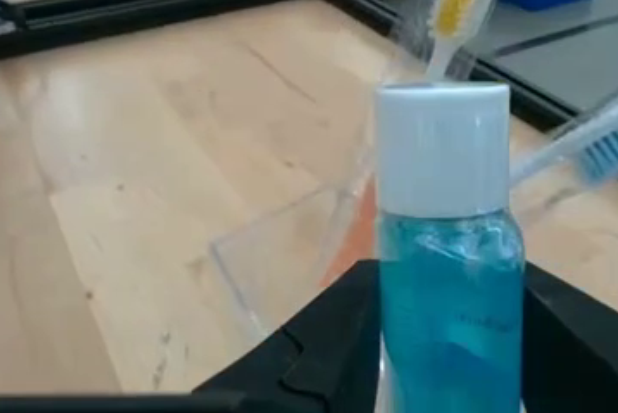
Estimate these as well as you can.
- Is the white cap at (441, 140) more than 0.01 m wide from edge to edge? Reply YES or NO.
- YES
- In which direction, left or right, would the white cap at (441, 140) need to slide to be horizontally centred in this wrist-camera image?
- left
